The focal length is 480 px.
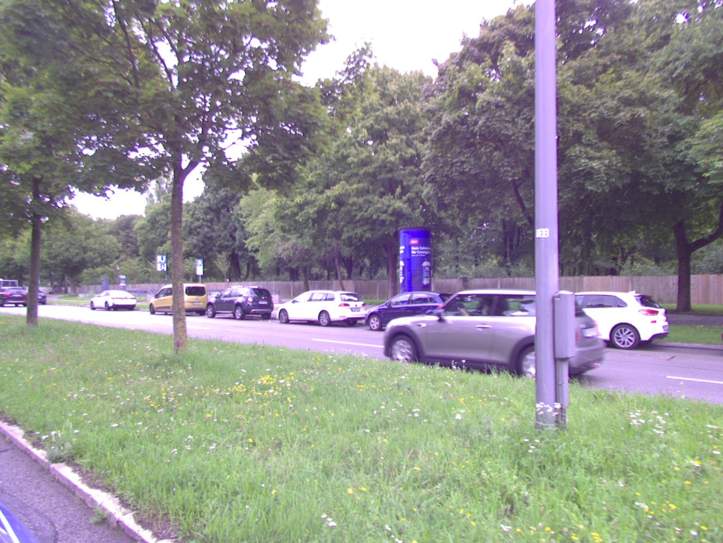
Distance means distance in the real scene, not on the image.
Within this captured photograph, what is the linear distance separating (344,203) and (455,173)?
11253 mm

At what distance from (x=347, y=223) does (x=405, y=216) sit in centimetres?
307

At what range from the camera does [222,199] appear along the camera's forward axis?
65720mm

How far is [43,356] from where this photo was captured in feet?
29.4

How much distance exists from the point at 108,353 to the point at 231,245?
194 ft

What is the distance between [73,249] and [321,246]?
46035 millimetres

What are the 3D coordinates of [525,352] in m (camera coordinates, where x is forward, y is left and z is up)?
(6.88, -2.39, -1.15)

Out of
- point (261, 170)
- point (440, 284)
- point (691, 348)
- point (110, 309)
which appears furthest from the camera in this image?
point (440, 284)

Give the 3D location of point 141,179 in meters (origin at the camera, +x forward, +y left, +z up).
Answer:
(6.99, 3.12, 1.27)

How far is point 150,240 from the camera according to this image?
8139 cm

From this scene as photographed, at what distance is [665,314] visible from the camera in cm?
1196

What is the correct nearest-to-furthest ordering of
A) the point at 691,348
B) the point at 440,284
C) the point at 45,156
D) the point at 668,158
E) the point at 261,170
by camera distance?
the point at 261,170, the point at 45,156, the point at 691,348, the point at 668,158, the point at 440,284

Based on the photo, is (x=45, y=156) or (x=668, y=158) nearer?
(x=45, y=156)

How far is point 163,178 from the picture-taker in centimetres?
729

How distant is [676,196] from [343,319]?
13.6 meters

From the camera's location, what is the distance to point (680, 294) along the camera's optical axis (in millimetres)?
20094

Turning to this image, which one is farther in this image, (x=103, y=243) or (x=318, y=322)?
(x=103, y=243)

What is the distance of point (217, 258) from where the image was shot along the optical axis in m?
57.3

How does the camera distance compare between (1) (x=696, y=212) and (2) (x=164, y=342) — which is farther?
(1) (x=696, y=212)

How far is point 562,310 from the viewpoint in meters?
3.46

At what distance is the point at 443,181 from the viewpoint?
1562cm

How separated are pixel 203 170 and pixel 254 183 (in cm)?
127

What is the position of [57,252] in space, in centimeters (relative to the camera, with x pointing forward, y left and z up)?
(6225, 3818, 231)
